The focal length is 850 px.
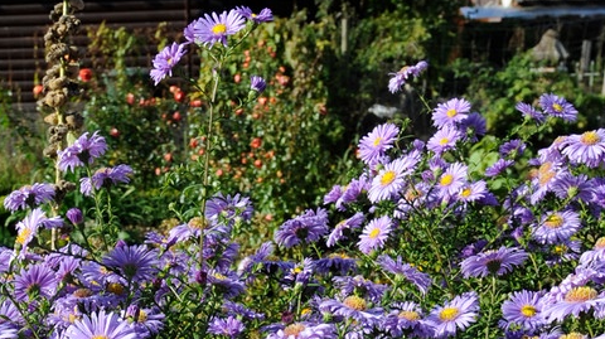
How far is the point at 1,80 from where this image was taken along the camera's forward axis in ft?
42.2

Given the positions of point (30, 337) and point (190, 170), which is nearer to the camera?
point (30, 337)

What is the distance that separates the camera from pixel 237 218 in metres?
2.26

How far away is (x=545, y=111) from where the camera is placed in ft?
9.01

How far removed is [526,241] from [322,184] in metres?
3.73

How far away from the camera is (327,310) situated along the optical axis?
165 cm

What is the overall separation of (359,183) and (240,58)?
13.5 ft

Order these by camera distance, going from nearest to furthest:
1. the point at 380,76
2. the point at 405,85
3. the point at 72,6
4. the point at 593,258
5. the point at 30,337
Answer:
the point at 30,337 < the point at 593,258 < the point at 72,6 < the point at 405,85 < the point at 380,76

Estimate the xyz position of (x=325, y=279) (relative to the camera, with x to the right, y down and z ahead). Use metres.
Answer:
(0.05, 0.26, 2.02)

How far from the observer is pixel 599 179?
2.32 m

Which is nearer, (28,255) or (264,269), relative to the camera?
(28,255)

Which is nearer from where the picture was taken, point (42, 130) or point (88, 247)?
point (88, 247)

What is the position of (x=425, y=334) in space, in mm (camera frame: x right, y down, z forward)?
(239, 326, 1704)

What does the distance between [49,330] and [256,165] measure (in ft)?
13.7

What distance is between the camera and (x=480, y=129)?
8.85 feet

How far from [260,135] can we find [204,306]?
408cm

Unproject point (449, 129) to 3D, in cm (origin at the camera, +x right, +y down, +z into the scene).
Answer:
(39, -11, 242)

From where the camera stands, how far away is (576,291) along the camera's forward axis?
167 cm

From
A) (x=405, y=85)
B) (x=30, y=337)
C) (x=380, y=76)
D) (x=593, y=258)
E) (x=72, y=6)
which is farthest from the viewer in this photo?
(x=380, y=76)

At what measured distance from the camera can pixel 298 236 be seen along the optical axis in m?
2.15

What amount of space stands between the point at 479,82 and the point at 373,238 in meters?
8.41

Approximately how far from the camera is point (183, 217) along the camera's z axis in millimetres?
2346

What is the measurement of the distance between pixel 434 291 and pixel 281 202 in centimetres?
355
